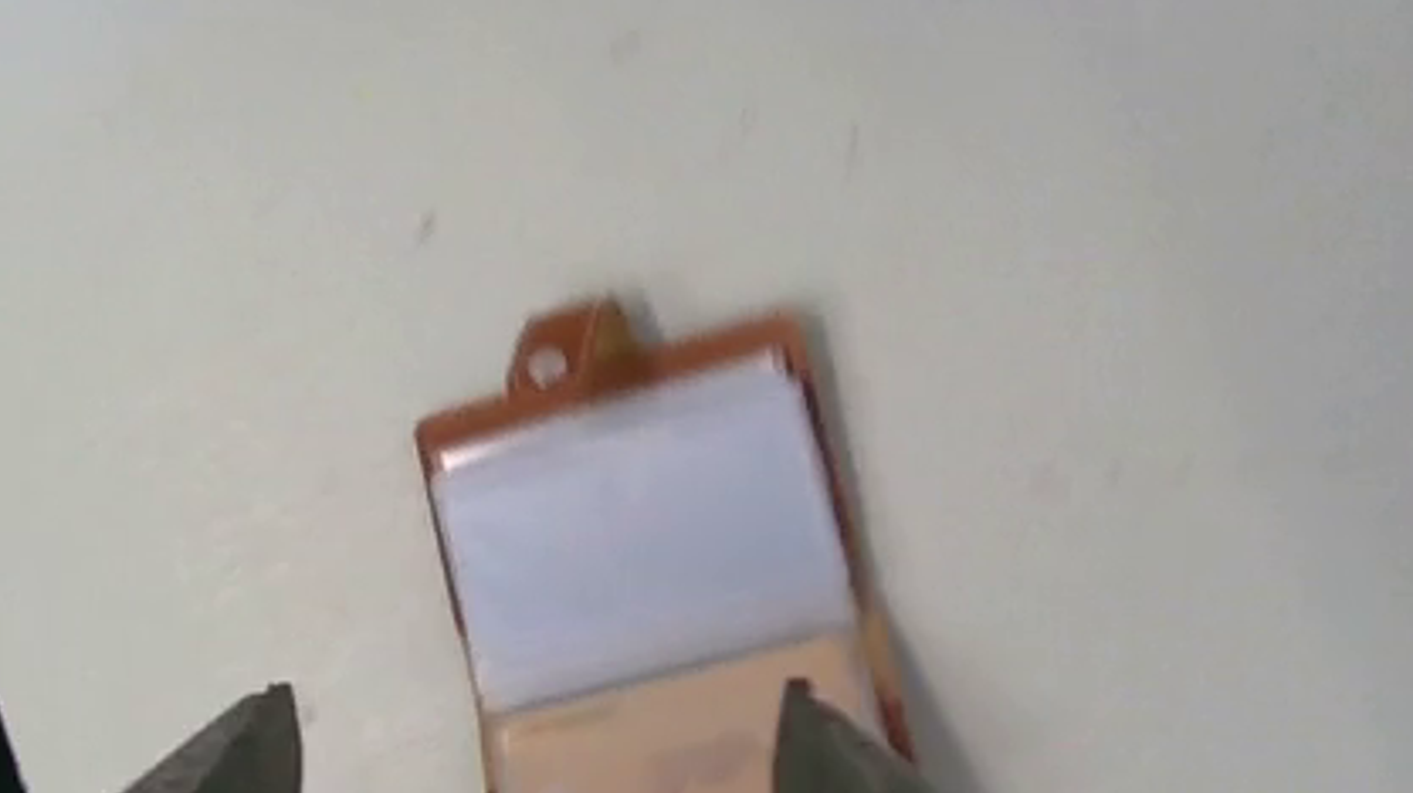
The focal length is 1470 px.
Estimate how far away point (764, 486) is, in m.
0.357
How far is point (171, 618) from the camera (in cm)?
40.5
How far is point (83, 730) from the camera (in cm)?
40.9
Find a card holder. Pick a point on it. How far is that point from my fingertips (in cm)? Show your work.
Where the fingertips would meet: pixel (532, 726), depth ≈ 14.9 cm
Card holder: pixel (659, 594), depth ≈ 36.3 cm
Ahead = object depth - fingertip depth = 36.3 - 14.9 = 21.4 cm
Right of the fingertips ≈ 2.9 cm
Down from the fingertips ≈ -0.8 cm
Distance = √(ahead² + right² + down²) = √(21.4² + 2.9² + (-0.8)²) = 21.6 cm
